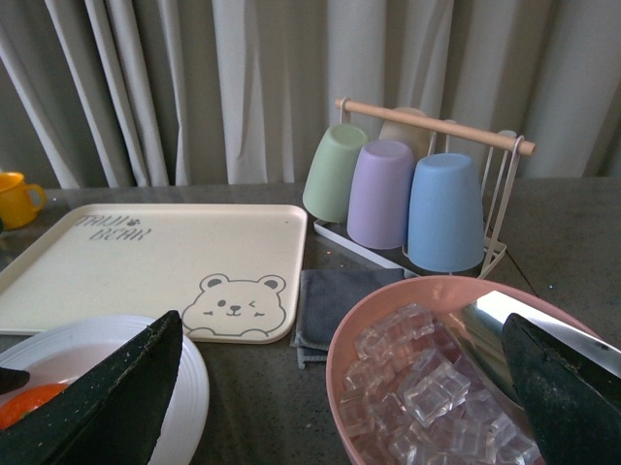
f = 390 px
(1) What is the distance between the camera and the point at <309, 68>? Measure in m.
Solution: Roughly 0.610 m.
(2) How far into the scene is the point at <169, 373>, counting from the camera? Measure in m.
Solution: Roughly 0.091 m.
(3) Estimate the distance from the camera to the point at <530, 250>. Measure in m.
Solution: Roughly 0.514 m.
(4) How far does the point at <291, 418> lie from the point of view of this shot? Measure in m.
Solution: Roughly 0.321 m.
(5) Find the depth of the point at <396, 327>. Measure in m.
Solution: Roughly 0.313 m.
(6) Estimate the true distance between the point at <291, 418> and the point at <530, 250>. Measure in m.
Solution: Roughly 0.390 m.
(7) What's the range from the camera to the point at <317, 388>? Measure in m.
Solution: Roughly 0.344 m.
